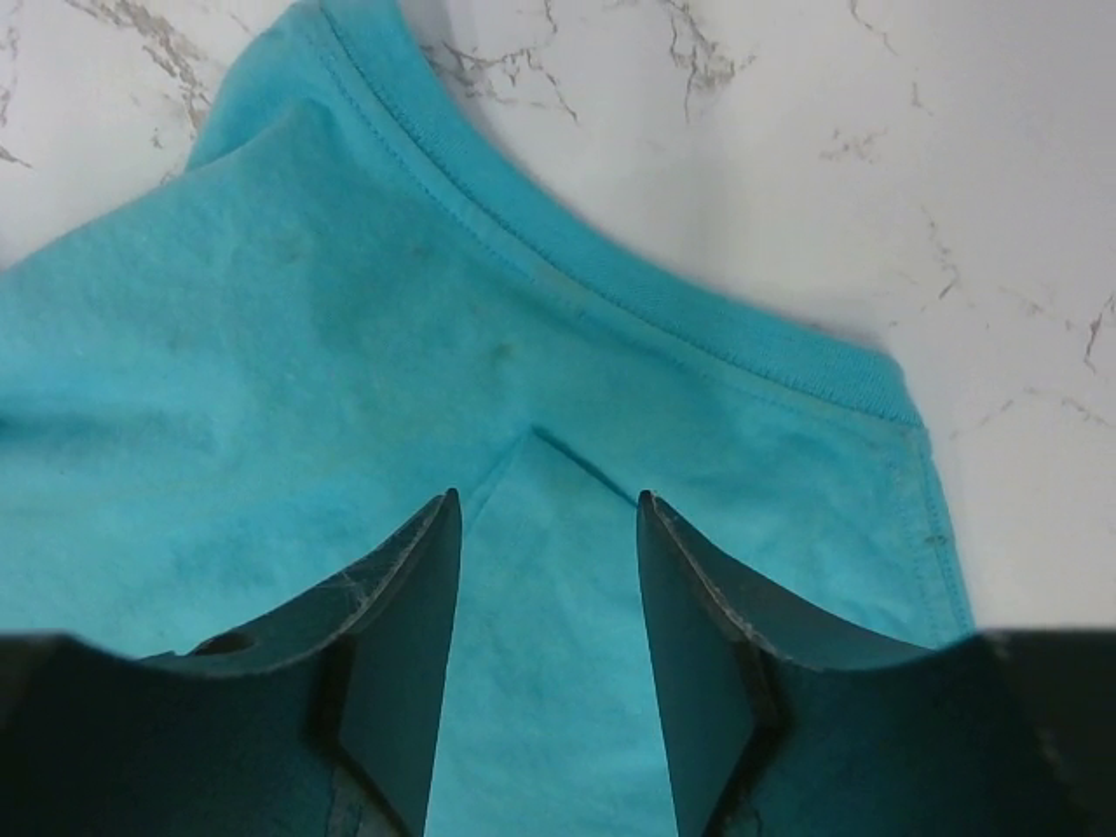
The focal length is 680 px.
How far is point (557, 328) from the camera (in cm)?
17.8
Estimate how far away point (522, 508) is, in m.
0.189
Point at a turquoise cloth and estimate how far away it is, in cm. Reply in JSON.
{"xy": [346, 323], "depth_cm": 16.7}
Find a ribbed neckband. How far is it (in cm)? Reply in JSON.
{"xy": [843, 374], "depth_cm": 17.2}
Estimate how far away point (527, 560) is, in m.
0.193
